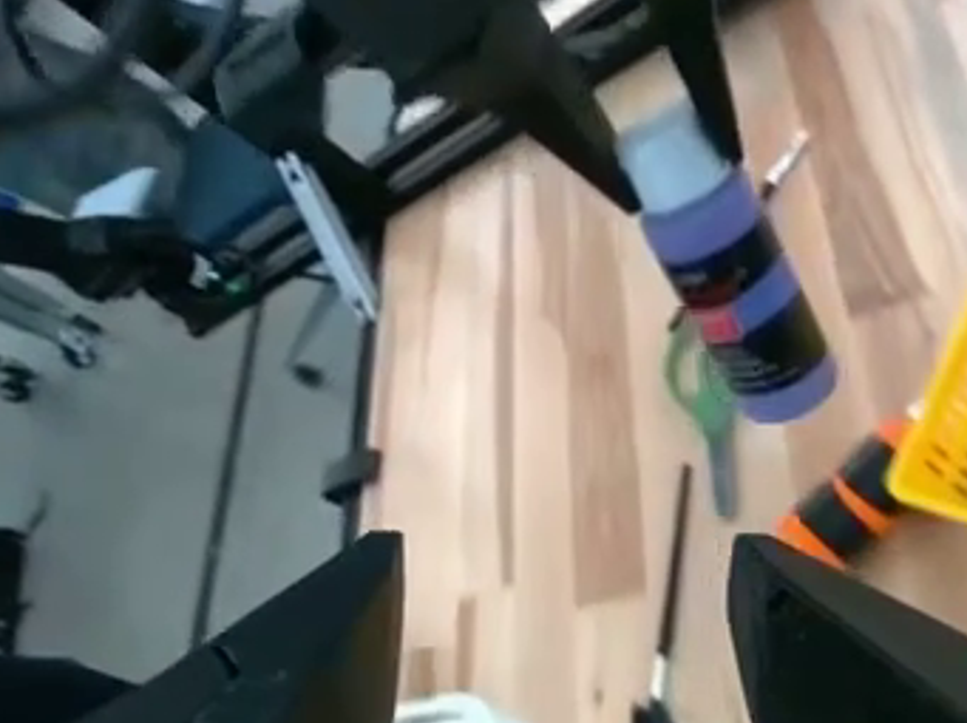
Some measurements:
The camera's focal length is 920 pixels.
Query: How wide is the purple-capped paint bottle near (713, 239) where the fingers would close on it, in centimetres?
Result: 3.0 centimetres
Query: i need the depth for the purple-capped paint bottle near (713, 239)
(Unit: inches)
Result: About 9.9 inches from the camera.
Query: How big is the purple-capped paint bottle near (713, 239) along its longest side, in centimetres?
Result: That's around 10.0 centimetres.
